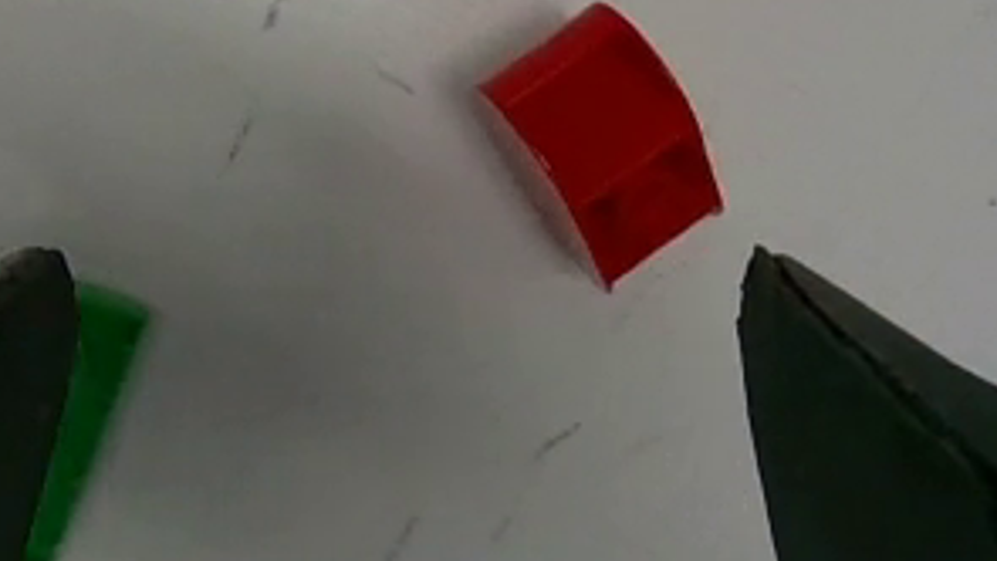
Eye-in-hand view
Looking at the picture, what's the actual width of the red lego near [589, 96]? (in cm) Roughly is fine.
3 cm

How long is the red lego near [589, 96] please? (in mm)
51 mm

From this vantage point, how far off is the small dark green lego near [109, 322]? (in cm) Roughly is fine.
29 cm

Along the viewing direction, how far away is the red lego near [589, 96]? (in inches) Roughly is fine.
11 in

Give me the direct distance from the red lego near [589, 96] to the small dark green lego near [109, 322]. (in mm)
115 mm

